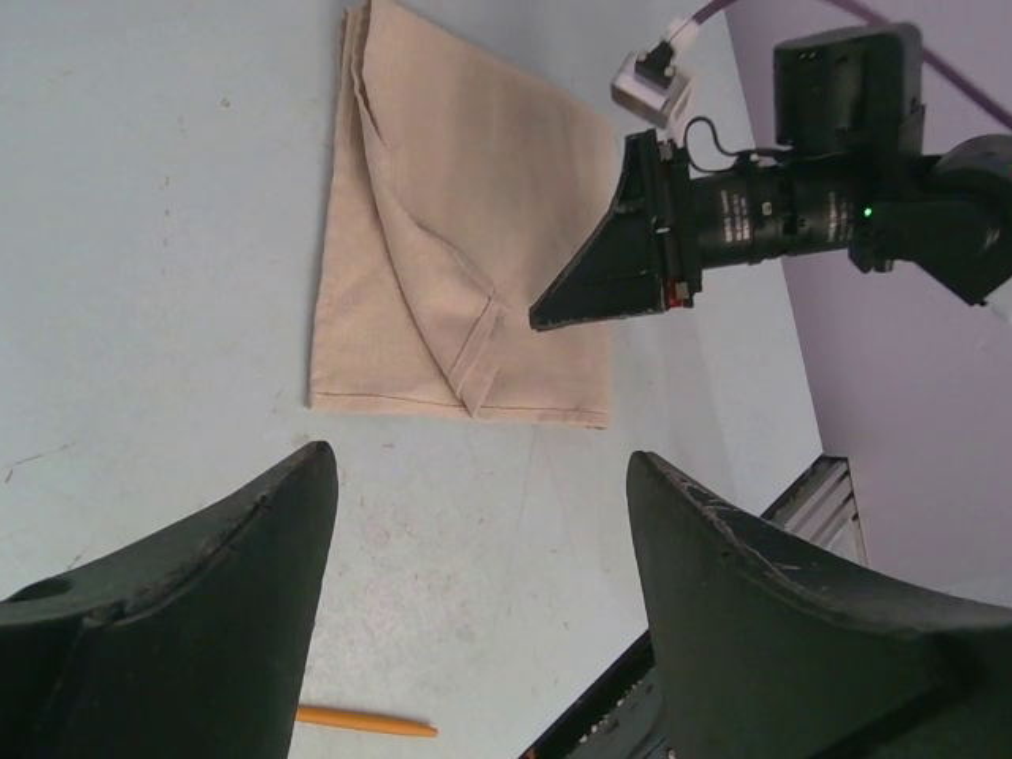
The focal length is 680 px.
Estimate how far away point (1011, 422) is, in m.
0.704
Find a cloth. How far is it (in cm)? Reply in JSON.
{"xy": [473, 154], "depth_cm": 47.2}
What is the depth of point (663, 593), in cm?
11.7
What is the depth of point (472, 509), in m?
0.459
